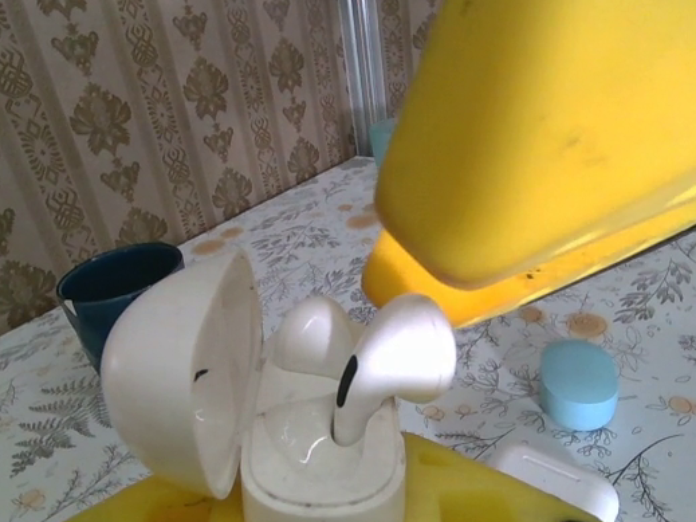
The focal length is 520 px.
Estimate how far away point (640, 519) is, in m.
0.242
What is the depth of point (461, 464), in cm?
7.4
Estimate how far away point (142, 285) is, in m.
0.415
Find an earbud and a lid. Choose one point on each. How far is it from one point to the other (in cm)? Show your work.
Earbud: at (404, 354), depth ≈ 6.7 cm
Lid: at (181, 360), depth ≈ 5.7 cm
Offset across the image ≈ 2.6 cm
Depth offset = 6.7 - 5.7 = 1.0 cm
Straight-line distance = √(offset across the image² + depth offset²) = √(2.6² + 1.0²) = 2.8 cm
